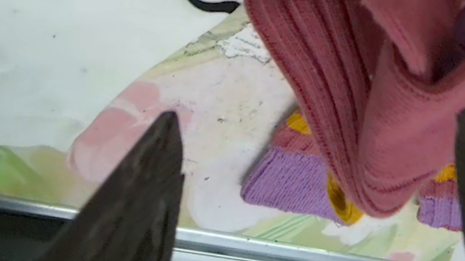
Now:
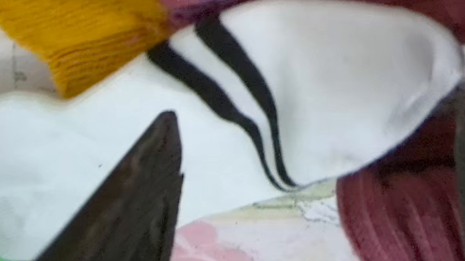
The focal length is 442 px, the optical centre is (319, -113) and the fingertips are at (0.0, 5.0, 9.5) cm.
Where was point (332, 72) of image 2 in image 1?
out of view
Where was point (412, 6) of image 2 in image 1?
out of view
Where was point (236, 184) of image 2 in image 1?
[165, 22]
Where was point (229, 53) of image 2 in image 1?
out of view
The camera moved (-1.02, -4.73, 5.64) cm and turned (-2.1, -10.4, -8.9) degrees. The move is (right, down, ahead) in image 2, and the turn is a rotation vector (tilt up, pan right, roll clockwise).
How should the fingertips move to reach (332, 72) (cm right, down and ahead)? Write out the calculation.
In image 1: out of view, so can't triangulate
Depth by eye ≈ 9.5 cm
Right of the camera ≈ 0.3 cm
Down from the camera ≈ 3.7 cm
Offset = (right, down, depth) − fingertips = (0.3, 3.7, 9.5) − (0.0, 5.0, 9.5) = (0.3, -1.3, 0.0) cm
Between the fingers? maybe
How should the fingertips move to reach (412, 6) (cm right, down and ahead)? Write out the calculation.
In image 1: out of view, so can't triangulate
Depth by eye ≈ 9.5 cm
Right of the camera ≈ 2.0 cm
Down from the camera ≈ 2.4 cm
Offset = (right, down, depth) − fingertips = (2.0, 2.4, 9.5) − (0.0, 5.0, 9.5) = (2.0, -2.6, 0.0) cm
Between the fingers? no
